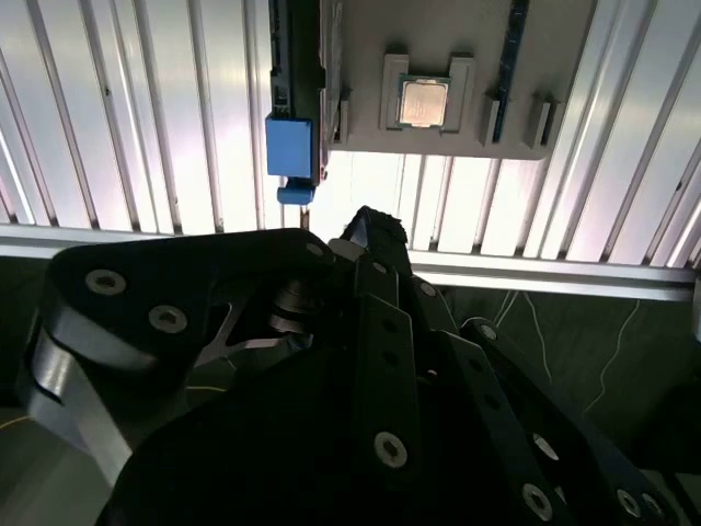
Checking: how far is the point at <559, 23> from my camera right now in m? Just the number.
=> 0.300
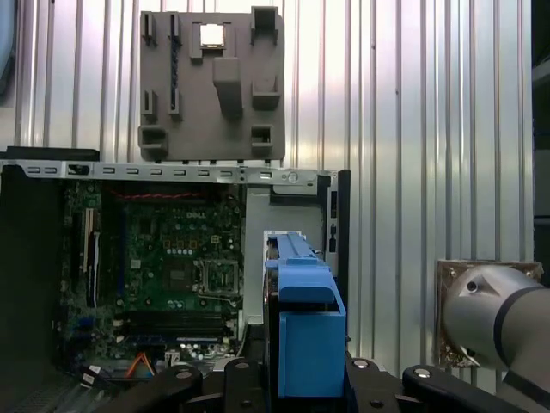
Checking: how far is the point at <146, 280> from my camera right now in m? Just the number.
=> 0.470
